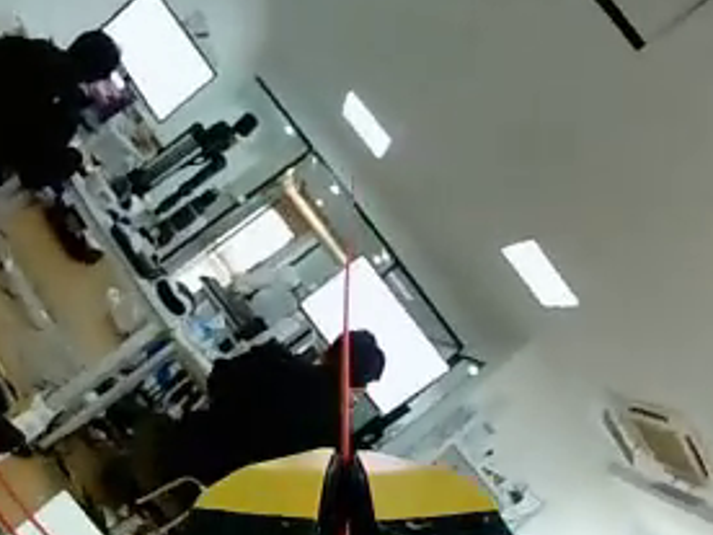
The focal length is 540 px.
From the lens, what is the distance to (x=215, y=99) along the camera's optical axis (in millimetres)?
5604

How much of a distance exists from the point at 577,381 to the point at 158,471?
3.911 meters

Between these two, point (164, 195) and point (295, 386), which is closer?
point (295, 386)

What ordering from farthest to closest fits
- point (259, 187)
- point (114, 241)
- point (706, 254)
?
point (259, 187)
point (706, 254)
point (114, 241)

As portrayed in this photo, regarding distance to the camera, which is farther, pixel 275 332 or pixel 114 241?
pixel 275 332

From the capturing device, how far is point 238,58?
210.41 inches

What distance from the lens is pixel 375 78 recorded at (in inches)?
157.87

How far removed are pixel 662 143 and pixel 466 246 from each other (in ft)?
9.351

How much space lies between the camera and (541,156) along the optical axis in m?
2.797

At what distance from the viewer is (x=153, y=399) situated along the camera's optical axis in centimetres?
288.9

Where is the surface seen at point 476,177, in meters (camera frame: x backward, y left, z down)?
(-3.666, -0.832, -0.617)

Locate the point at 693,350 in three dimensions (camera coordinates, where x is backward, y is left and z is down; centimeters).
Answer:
(-258.7, -186.5, 49.7)

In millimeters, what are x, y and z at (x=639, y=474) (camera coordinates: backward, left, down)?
(-4327, -2616, 1973)

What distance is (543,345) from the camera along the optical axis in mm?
4613

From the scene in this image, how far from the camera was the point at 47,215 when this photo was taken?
3.551 meters

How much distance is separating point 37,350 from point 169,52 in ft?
4.968

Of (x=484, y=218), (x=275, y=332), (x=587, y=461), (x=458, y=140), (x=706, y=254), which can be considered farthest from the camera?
(x=587, y=461)

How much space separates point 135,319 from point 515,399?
131.60 inches

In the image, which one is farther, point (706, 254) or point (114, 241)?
point (706, 254)

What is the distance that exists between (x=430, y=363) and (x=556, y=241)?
152.1 cm

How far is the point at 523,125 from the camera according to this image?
2757mm

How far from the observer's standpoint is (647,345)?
3.027m

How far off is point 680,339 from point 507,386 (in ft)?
7.512
